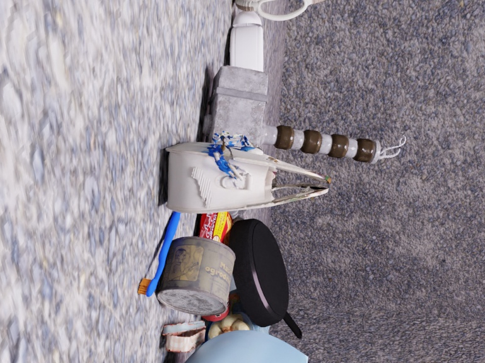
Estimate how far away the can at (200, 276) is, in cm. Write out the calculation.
Opposite edges: (205, 238), (188, 313)
True size across the line of sight ≈ 9.9 cm
Size in the image = √((205 - 188)² + (313 - 238)²) = 77 px
Focal length ≈ 580 px
Distance = focal length · true size / size in the image = 580 · 9.9 / 77 = 74.6 cm
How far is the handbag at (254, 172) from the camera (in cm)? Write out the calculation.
Opposite edges: (167, 190), (329, 178)
True size across the line of sight ≈ 20.3 cm
Size in the image = √((329 - 167)² + (190 - 178)²) = 162 px
Distance = focal length · true size / size in the image = 580 · 20.3 / 162 = 72.7 cm
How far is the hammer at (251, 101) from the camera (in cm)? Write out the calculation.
Opposite edges: (212, 103), (405, 139)
True size across the line of sight ≈ 30.8 cm
Size in the image = √((405 - 212)² + (139 - 103)²) = 196 px
Distance = focal length · true size / size in the image = 580 · 30.8 / 196 = 91.1 cm
